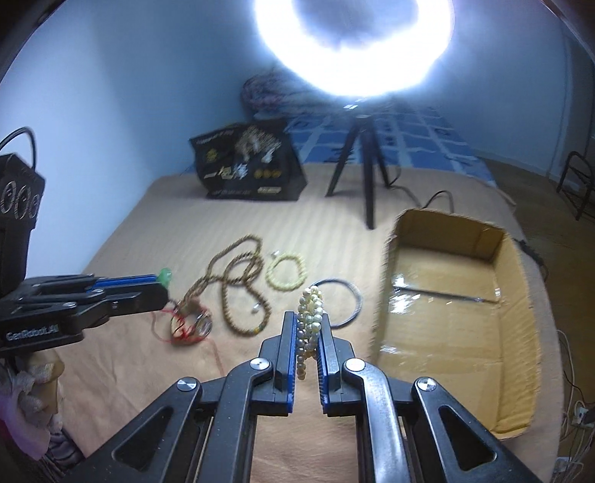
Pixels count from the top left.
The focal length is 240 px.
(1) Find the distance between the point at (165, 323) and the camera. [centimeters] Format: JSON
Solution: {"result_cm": 29.0}
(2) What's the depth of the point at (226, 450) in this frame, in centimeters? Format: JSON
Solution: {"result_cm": 3.8}
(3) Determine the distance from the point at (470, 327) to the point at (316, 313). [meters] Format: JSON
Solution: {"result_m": 0.222}
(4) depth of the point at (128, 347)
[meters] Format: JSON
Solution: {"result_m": 0.264}
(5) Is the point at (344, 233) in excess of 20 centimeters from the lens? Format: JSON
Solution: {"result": true}
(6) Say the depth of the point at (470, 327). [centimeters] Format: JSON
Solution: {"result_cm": 20.6}
